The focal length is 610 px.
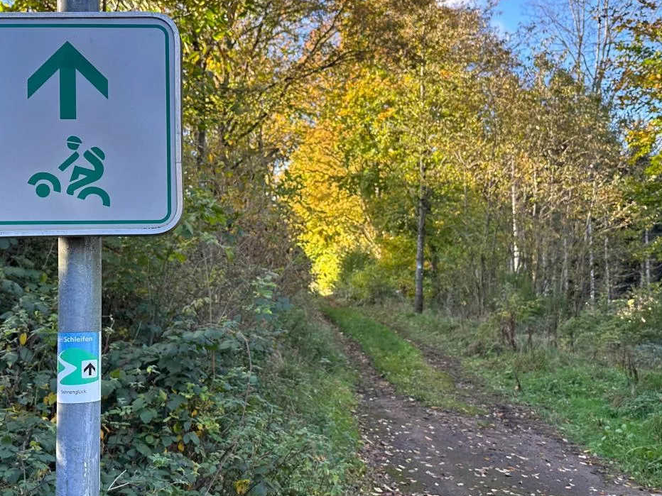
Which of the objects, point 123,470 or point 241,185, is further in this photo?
point 241,185

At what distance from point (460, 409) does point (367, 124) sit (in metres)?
17.7

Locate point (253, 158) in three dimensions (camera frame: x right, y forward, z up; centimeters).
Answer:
(-110, 846, 126)

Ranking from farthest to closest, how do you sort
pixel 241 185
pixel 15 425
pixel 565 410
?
pixel 565 410 → pixel 241 185 → pixel 15 425

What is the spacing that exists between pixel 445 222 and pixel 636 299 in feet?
31.6

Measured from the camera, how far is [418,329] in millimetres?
19681

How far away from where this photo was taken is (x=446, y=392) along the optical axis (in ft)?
38.3

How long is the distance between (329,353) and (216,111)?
7.25 m

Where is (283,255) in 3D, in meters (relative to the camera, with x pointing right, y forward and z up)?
(-0.78, 9.74, -0.11)

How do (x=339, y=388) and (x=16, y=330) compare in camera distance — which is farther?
(x=339, y=388)

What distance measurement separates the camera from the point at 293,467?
387 centimetres

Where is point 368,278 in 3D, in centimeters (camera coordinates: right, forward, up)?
(155, 2661, -132)

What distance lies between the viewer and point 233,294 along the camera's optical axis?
5.40 metres

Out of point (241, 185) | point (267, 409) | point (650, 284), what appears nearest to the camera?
point (267, 409)

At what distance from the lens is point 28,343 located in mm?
3687

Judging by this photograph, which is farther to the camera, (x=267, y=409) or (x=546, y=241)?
(x=546, y=241)

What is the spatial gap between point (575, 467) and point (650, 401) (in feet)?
7.43

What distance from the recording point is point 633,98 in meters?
13.1

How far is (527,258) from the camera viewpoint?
17324 mm

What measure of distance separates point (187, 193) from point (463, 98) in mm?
16435

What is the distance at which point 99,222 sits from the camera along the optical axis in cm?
138

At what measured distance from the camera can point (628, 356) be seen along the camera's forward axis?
461 inches

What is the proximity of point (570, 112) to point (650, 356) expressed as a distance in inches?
273
